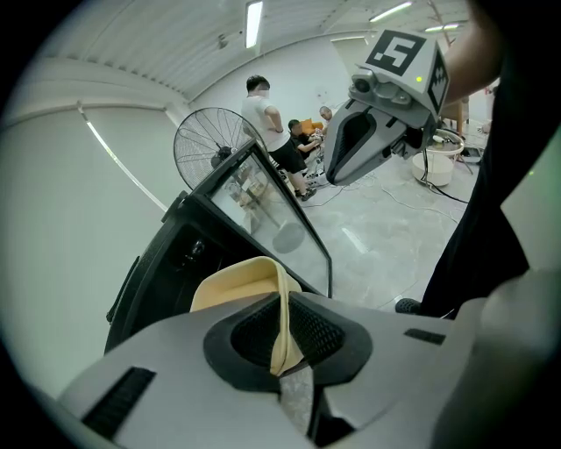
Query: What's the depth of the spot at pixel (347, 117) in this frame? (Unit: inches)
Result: 5.1
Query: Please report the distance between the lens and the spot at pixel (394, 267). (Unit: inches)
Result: 30.6
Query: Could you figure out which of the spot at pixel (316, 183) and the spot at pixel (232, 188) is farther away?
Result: spot at pixel (316, 183)
